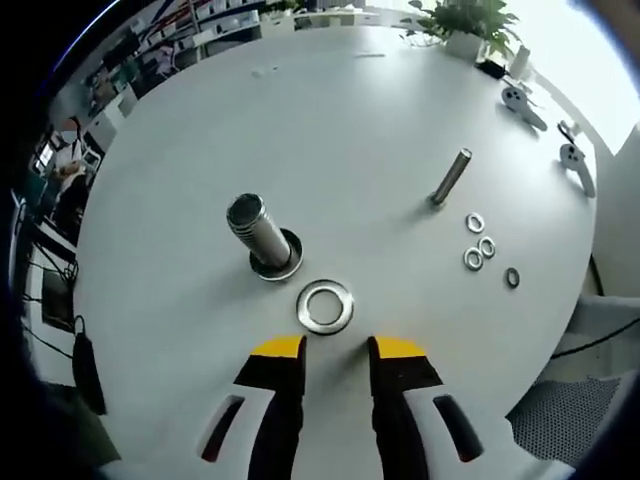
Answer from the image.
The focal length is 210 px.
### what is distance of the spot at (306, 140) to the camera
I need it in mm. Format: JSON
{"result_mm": 192}

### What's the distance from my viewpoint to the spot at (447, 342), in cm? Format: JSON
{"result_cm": 11.8}

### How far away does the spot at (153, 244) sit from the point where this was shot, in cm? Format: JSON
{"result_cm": 15.0}

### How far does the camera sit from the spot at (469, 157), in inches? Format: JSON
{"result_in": 4.1}

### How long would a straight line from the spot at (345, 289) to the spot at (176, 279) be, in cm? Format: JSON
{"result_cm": 13.7}

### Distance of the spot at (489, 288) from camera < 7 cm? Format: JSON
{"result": false}

